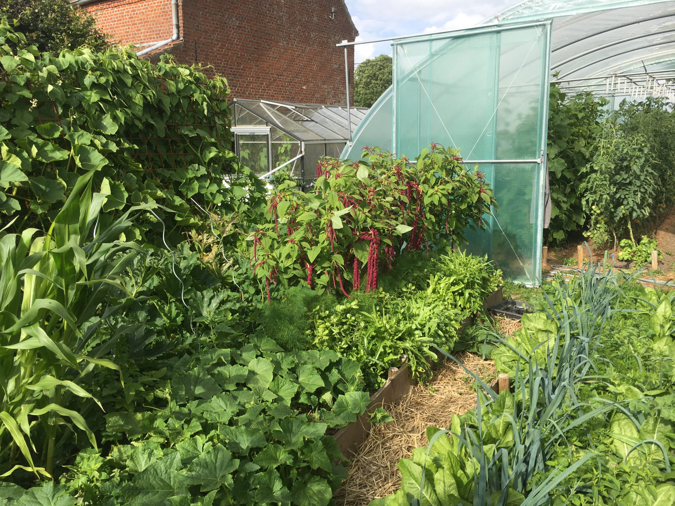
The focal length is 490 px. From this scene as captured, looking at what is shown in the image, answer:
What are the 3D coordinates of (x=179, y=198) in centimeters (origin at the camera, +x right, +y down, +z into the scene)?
(-120, -42, 370)

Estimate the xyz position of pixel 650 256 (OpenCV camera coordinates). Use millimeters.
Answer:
(3992, 44, 6183)

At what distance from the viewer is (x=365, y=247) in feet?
9.27

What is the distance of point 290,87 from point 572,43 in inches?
293

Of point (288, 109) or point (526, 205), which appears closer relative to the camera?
point (526, 205)

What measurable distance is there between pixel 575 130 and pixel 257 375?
6067 millimetres

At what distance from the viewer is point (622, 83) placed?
10.9 m

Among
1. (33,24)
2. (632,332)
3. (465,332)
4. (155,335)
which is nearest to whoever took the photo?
(155,335)

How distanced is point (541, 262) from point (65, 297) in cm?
494

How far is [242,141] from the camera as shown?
10.0 m

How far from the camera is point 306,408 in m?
2.20

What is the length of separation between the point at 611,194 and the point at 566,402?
16.8 ft

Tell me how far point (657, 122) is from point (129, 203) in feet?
21.6

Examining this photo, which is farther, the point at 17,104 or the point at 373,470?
the point at 17,104

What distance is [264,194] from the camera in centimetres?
410

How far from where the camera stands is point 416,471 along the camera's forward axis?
1646 millimetres

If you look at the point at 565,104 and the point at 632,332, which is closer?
the point at 632,332

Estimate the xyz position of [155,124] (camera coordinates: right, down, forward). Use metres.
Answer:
(-1.33, -0.94, 3.54)

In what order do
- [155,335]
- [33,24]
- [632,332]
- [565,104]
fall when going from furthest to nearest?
1. [33,24]
2. [565,104]
3. [632,332]
4. [155,335]

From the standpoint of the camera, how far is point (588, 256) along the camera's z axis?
21.1 feet

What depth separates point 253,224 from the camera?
3.67 meters

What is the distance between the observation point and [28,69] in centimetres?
283

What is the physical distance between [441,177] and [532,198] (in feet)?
5.87
